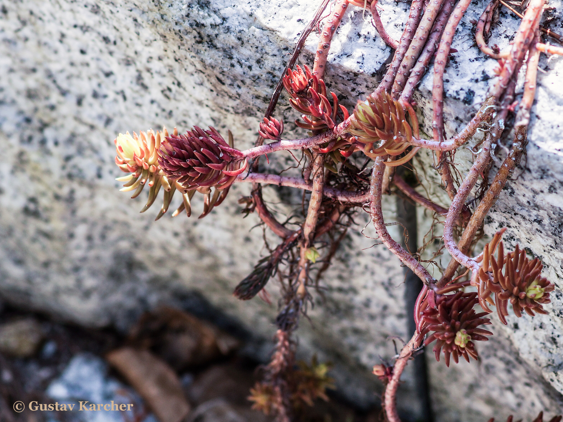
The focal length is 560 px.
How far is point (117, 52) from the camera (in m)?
0.22
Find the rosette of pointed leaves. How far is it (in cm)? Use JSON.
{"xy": [512, 280], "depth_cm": 14.0}
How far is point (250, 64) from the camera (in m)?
0.18
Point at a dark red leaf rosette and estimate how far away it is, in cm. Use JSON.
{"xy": [201, 160], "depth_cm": 15.9}
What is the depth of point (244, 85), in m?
0.19
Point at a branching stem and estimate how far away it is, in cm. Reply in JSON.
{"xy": [382, 227], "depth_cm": 16.5}
